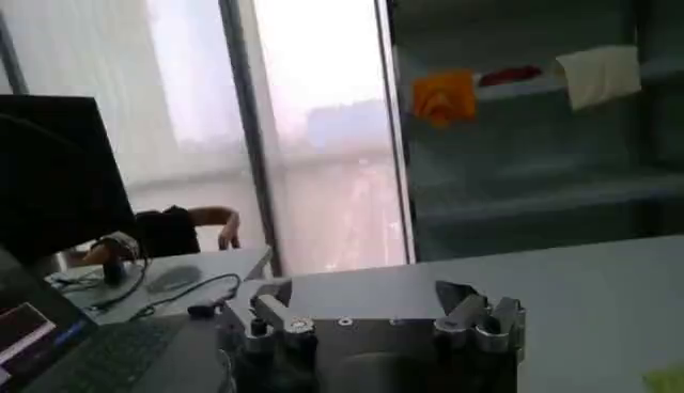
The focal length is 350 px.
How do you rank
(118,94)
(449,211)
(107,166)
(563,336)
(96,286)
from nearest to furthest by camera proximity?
(563,336)
(96,286)
(107,166)
(449,211)
(118,94)

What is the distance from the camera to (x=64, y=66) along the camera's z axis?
1.816 metres

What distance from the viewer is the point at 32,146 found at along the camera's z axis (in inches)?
27.96

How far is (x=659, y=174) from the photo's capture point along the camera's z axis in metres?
1.176

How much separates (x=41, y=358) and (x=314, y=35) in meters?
1.550

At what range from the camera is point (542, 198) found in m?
1.124

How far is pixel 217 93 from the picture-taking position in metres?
1.768

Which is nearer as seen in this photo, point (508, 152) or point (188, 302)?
point (188, 302)

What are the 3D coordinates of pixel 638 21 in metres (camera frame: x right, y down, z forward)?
(1.092, -0.662, 1.298)

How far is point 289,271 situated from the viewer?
6.263 feet

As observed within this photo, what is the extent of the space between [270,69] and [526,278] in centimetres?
153.1

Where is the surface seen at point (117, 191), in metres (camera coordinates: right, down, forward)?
(-0.557, -0.023, 0.861)

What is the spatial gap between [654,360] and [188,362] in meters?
0.475

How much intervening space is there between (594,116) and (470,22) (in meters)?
0.613

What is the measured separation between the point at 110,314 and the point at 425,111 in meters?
0.927

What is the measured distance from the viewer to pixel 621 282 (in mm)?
456

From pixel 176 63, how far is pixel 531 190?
1712 mm

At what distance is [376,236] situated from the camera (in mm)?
1793

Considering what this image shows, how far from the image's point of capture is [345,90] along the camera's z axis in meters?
1.659

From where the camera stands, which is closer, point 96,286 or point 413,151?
point 96,286

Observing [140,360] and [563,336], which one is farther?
[140,360]

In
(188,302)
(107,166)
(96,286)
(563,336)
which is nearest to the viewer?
(563,336)

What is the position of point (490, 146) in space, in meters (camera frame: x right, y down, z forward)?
(0.600, -0.221, 1.438)
